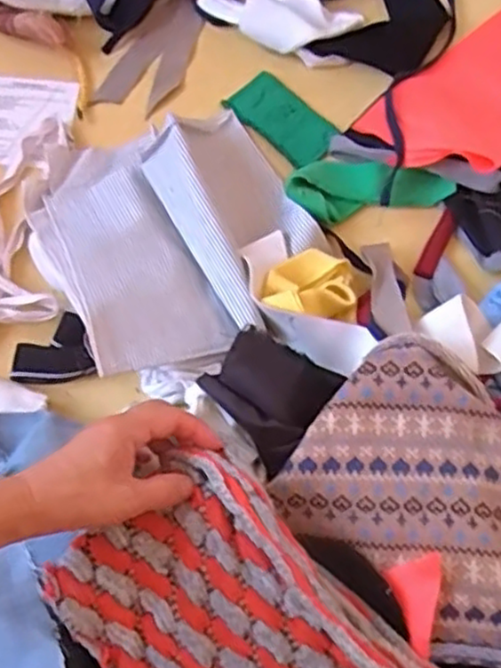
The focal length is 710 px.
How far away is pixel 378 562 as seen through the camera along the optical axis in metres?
0.47

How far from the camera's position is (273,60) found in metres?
0.67

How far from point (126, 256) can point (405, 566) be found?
308mm

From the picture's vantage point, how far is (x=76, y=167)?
638mm

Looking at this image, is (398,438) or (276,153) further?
(276,153)

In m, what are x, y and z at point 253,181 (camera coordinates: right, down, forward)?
(0.003, -0.138, 0.659)

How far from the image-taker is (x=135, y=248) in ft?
1.86

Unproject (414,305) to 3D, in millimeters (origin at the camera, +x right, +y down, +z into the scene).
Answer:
(135, -24, 586)

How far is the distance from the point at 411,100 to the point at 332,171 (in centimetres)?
9.2

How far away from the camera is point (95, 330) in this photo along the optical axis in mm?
520

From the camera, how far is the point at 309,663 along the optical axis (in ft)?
1.42

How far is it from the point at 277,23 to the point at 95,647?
53.4 centimetres

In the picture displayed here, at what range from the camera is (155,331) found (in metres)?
0.54

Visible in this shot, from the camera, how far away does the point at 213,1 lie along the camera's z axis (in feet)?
2.27

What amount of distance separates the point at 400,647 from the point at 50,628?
0.758 ft

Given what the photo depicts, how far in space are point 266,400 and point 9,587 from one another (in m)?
0.22

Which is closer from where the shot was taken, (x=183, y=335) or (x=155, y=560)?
(x=155, y=560)

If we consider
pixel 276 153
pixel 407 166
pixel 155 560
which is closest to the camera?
pixel 155 560

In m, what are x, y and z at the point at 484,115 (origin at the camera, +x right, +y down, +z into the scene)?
(0.203, -0.190, 0.627)

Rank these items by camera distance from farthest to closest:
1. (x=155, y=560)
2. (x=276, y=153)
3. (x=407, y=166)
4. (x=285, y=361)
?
(x=276, y=153), (x=407, y=166), (x=285, y=361), (x=155, y=560)

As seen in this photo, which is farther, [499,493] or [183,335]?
[183,335]

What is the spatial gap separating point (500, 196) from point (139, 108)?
0.33 m

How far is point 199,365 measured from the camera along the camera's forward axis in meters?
0.56
